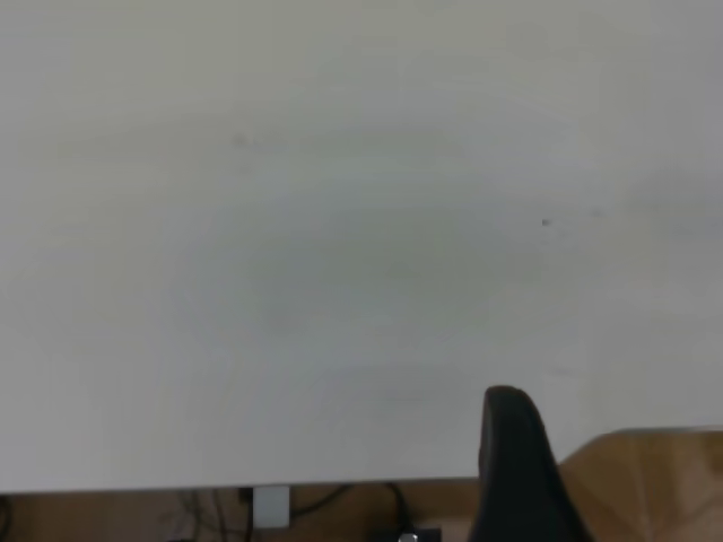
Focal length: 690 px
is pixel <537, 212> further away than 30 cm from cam yes
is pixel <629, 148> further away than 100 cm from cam no
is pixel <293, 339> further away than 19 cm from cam yes
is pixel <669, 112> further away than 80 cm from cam no
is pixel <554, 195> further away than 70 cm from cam no
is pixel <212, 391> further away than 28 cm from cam yes
